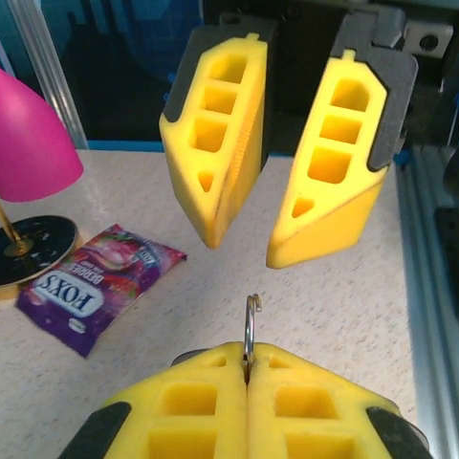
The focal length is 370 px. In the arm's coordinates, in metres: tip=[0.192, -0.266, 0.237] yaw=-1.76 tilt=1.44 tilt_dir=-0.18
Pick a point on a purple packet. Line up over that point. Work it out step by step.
Purple packet: pixel (95, 287)
Spot straight below the gripper: below the image
Error right in the image ≈ -0.186 m
Error up in the image ≈ 0.239 m
Image right, in the arm's axes = (cos(yaw), sin(yaw)) = (cos(-1.76), sin(-1.76)) = (-0.188, -0.982)
Image up, in the arm's axes = (-sin(yaw), cos(yaw)) = (0.982, -0.188)
Move = error right × image right + error up × image up = -0.186 × (-0.188, -0.982) + 0.239 × (0.982, -0.188) = (0.270, 0.138) m
New position = tip + move = (0.192, -0.266) + (0.270, 0.138) = (0.462, -0.128) m
Length of the move = √(0.270² + 0.138²) = 0.303 m
Lined up to begin with (within 0.02 m)? 0.303 ≥ 0.02, so no
